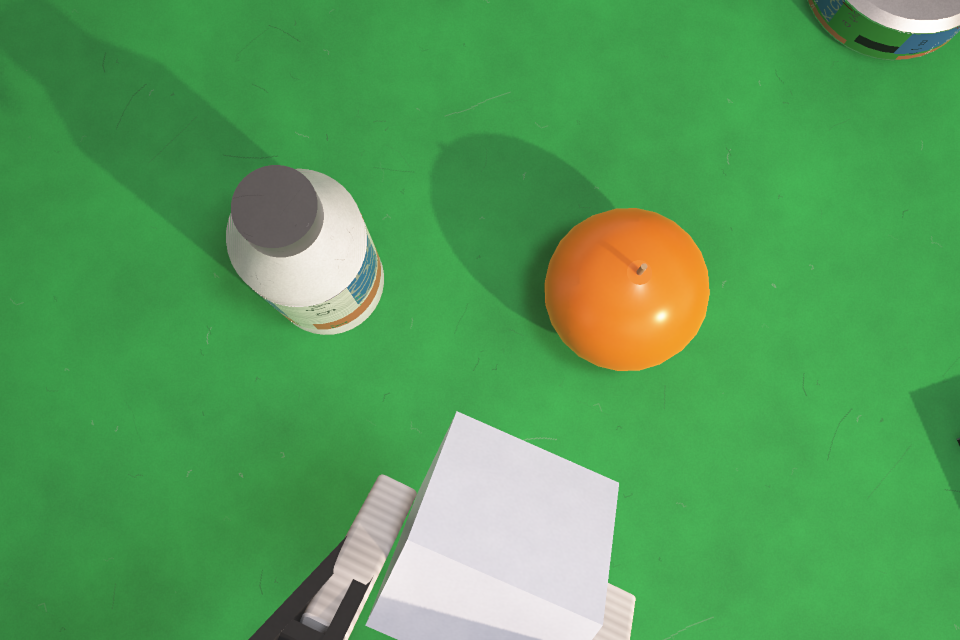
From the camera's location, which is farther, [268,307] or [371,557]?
[268,307]

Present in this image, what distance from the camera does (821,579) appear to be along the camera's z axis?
396mm

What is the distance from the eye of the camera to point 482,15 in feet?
1.45

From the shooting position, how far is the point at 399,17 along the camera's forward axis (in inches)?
17.43

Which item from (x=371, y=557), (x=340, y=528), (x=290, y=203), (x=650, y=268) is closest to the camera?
(x=371, y=557)

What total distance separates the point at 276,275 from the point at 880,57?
313 mm

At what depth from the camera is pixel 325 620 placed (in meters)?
0.16

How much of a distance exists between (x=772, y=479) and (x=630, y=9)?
0.785 ft

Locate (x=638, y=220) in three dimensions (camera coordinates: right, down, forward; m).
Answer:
(0.065, -0.041, 0.365)

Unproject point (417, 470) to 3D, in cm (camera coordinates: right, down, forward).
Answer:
(-2.8, 6.9, 40.3)

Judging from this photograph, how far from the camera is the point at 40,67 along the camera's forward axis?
17.20 inches

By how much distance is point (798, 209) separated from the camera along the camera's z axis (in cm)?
42.6

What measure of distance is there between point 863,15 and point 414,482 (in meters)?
0.30

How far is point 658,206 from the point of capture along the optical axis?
16.77 inches

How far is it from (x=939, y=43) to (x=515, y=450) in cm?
35.2

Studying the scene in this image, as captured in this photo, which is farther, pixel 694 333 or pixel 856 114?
pixel 856 114

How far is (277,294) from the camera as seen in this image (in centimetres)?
33.4
